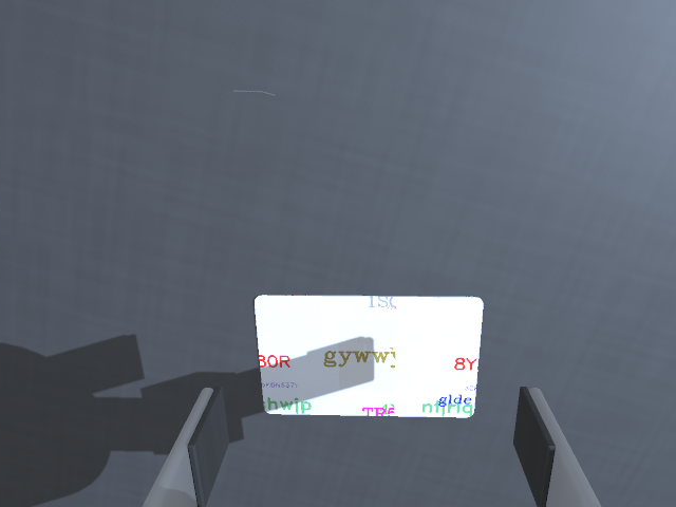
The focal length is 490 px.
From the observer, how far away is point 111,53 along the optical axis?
163 millimetres

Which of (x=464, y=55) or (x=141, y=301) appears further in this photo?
(x=141, y=301)

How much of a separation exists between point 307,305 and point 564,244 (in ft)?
0.32

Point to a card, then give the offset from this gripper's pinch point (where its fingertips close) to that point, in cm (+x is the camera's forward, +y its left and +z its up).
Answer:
(369,354), offset (5.4, -0.3, 0.6)

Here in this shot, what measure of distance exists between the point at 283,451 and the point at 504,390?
9.7 centimetres

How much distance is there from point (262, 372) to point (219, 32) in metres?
0.12

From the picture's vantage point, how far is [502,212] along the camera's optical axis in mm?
170

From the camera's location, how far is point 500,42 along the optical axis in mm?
151

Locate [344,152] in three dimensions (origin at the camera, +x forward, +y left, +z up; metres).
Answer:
(0.167, -0.003, 0.034)

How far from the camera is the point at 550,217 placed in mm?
169

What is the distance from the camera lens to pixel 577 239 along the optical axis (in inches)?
6.71

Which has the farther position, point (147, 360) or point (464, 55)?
point (147, 360)

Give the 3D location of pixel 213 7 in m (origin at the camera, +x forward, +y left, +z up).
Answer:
(0.156, 0.038, 0.076)

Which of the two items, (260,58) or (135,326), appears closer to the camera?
(260,58)

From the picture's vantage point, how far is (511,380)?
7.57 inches

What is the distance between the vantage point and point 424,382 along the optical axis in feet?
0.64

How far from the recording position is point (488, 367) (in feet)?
0.63

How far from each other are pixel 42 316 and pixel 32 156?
0.06 metres
